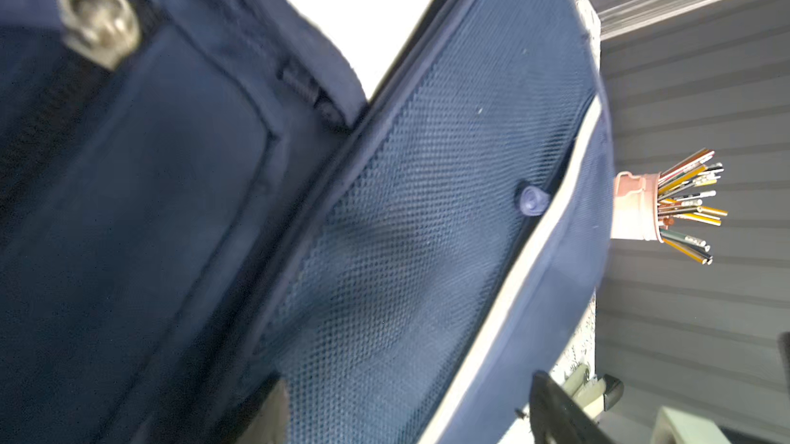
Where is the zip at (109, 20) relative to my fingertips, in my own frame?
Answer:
About 5.9 cm to the left, 9.0 cm up and 1.3 cm forward.
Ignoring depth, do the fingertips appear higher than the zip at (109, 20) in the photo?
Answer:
No.
